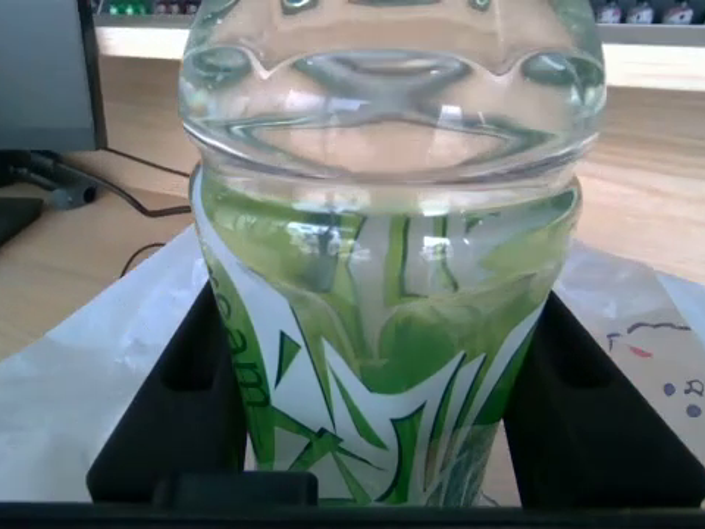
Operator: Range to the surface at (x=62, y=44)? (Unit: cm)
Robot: 30.8cm.
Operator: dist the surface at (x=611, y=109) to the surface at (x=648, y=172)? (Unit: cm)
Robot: 5.4cm.
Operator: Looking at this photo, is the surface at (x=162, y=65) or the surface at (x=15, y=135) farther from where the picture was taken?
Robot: The surface at (x=162, y=65).
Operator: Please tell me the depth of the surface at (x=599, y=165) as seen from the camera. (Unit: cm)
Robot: 35.5cm.
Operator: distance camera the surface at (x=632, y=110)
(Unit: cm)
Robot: 33.0cm.
